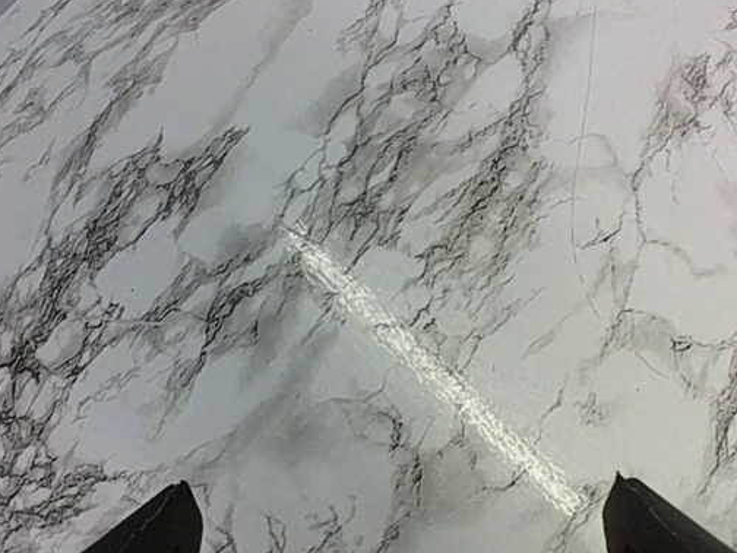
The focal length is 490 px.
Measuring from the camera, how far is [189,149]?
26.8 cm

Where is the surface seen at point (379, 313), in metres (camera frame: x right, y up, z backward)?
(0.005, -0.018, -0.235)

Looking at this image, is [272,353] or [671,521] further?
[272,353]

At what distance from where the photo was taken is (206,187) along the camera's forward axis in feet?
0.86

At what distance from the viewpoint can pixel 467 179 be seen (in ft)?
0.81

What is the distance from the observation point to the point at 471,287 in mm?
234

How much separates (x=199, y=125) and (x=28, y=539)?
272 millimetres

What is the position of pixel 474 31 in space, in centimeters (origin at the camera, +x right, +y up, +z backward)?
(6.4, 15.0, -27.2)

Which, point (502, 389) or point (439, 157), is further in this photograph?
point (439, 157)

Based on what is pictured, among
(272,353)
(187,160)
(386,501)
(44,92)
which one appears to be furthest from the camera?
(44,92)

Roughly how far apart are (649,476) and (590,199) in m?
0.15

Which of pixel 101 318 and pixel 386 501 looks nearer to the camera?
pixel 386 501

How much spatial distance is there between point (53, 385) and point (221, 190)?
151 mm

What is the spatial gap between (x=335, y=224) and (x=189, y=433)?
130 mm

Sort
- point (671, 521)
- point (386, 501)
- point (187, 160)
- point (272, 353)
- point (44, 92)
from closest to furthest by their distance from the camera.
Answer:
point (671, 521) < point (386, 501) < point (272, 353) < point (187, 160) < point (44, 92)

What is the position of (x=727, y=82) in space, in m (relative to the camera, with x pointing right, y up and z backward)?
(0.238, 0.129, -0.250)

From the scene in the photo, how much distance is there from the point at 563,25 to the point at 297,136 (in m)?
0.18

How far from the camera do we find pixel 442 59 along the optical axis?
269 millimetres

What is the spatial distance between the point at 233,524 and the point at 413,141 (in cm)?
21.8

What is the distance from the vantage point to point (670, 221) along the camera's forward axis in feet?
0.76

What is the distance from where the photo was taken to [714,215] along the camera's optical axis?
0.23 meters

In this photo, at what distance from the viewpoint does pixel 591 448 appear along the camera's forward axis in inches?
8.25

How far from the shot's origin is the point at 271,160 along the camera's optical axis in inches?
10.28
